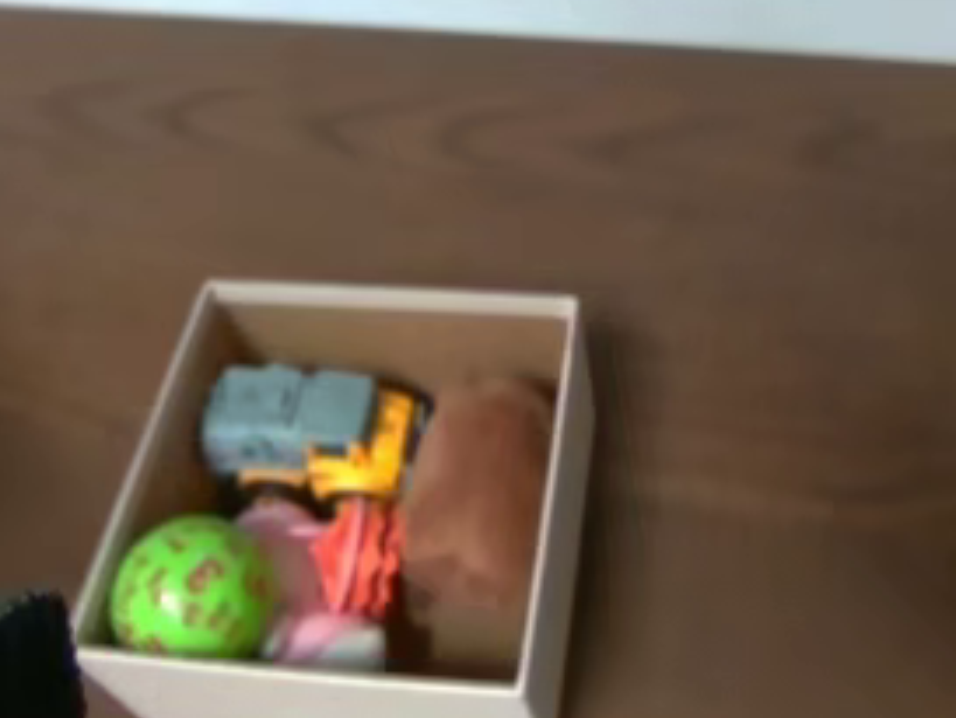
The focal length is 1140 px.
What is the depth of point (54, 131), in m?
0.79
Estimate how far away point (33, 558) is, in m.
0.58
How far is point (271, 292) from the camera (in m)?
0.56
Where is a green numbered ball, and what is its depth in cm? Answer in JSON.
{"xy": [194, 590], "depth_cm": 45.5}
